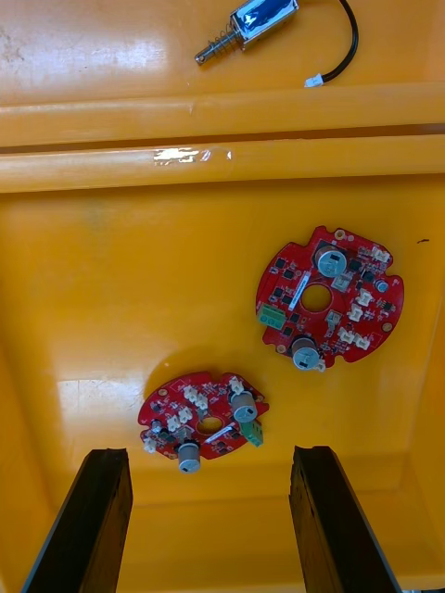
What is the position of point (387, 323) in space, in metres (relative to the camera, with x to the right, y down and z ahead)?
(0.112, 0.023, 0.233)

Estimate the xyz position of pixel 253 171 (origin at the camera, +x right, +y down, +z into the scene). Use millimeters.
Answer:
(16, -47, 148)

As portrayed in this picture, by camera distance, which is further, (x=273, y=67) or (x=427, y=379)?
(x=427, y=379)

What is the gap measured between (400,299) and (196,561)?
9.73 inches

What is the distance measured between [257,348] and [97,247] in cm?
12.5

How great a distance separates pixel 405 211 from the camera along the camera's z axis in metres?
0.221

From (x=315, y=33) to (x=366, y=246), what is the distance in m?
0.117

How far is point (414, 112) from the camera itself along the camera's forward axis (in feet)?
0.463

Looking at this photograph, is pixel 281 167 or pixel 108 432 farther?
pixel 108 432

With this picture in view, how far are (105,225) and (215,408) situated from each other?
14.5 cm

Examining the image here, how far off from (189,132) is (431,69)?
0.482 feet

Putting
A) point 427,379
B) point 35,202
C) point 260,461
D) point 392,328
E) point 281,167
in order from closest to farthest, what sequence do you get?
1. point 281,167
2. point 35,202
3. point 392,328
4. point 427,379
5. point 260,461

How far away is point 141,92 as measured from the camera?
0.634 ft

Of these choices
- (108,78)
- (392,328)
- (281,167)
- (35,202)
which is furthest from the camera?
(392,328)

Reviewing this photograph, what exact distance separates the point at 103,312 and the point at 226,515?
20.4 centimetres

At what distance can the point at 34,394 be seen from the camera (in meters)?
0.264

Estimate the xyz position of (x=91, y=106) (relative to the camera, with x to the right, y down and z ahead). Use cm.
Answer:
(-4.7, -6.9, 13.8)

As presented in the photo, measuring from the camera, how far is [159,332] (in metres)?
0.247

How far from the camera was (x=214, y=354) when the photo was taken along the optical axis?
25.4 cm

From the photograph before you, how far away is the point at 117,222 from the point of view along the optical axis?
0.716 ft

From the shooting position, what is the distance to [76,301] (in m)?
0.237

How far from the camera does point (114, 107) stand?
0.453 feet

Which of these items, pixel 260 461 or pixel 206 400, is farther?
pixel 260 461
